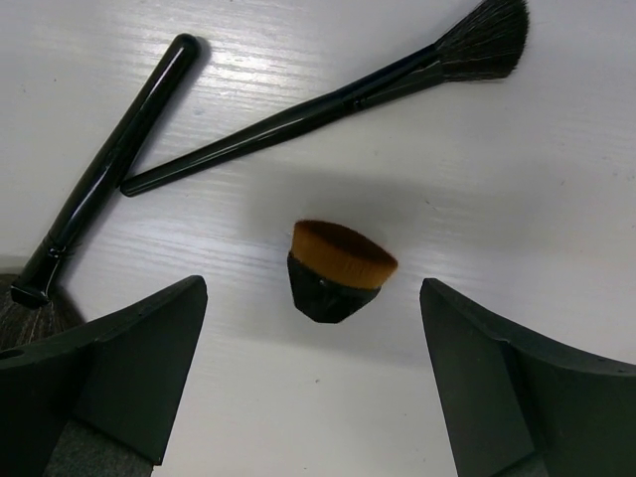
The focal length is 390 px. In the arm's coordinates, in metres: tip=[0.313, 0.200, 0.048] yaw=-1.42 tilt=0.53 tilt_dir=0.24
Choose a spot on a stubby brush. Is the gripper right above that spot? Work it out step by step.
Stubby brush: pixel (339, 269)
Spot straight below the gripper: (314, 273)
Offset right in the image ~ 0.010 m
Offset up in the image ~ 0.001 m
Image right, in the arm's axes = (cos(yaw), sin(yaw)) = (cos(-1.42), sin(-1.42)) = (0.150, -0.989)
Image up, in the arm's axes = (-sin(yaw), cos(yaw)) = (0.989, 0.150)
Move = offset right * image right + offset up * image up = 0.010 * (0.150, -0.989) + 0.001 * (0.989, 0.150) = (0.002, -0.010) m
Target = tip + move = (0.313, 0.200) + (0.002, -0.010) = (0.315, 0.190) m
Length of the move = sqrt(0.002**2 + (-0.010)**2) = 0.010 m
Lined up (within 0.02 m)? 0.010 < 0.02, so yes
